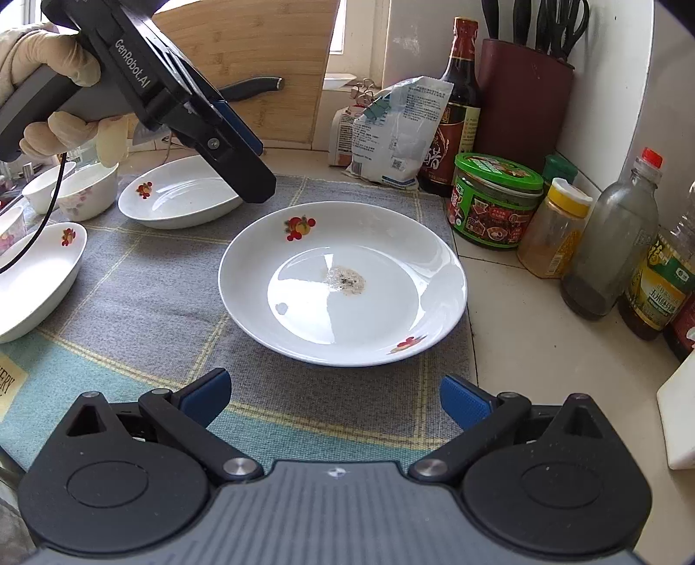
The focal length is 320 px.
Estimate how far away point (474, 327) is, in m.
0.238
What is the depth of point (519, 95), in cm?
29.1
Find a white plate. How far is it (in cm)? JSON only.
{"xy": [326, 283], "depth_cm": 25.9}
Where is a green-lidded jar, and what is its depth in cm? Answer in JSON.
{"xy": [495, 197], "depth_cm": 28.0}
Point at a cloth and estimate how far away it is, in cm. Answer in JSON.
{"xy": [143, 320], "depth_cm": 22.3}
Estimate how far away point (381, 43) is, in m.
0.439
